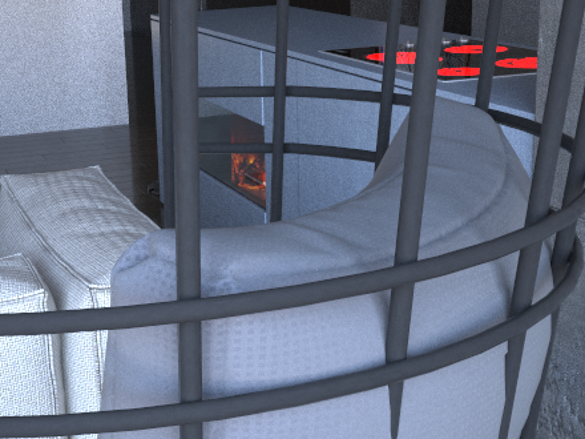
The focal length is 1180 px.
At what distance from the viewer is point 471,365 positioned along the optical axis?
0.70 meters

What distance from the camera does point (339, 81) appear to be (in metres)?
3.30

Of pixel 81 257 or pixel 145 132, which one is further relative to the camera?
pixel 145 132

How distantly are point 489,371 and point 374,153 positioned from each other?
483 millimetres

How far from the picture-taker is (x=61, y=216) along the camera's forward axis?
98.1 inches

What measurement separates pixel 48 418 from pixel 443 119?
503mm

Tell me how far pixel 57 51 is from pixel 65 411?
17.1 ft

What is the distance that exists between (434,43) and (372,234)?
15 cm

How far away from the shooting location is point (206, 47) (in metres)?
4.39

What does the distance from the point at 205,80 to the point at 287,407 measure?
154 inches

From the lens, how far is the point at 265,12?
16.2 feet

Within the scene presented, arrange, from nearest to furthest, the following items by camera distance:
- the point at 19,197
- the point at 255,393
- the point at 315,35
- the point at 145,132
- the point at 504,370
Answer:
the point at 255,393 < the point at 504,370 < the point at 19,197 < the point at 315,35 < the point at 145,132

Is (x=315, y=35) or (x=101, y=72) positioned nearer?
(x=315, y=35)

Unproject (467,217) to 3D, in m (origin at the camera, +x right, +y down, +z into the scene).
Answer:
(0.11, 0.00, 0.76)

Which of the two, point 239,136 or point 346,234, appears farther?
point 239,136

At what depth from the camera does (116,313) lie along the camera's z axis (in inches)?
21.6

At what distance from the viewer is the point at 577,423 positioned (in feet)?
7.82

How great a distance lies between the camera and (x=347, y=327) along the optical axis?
627 millimetres

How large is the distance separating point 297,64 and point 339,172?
0.41 m

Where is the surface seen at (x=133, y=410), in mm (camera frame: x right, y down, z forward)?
(-78, 94, 576)

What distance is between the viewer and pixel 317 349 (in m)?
0.62

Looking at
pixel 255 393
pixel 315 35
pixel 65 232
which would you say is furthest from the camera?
pixel 315 35

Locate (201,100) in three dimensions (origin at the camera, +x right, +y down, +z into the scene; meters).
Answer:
(-0.35, -0.46, 4.59)
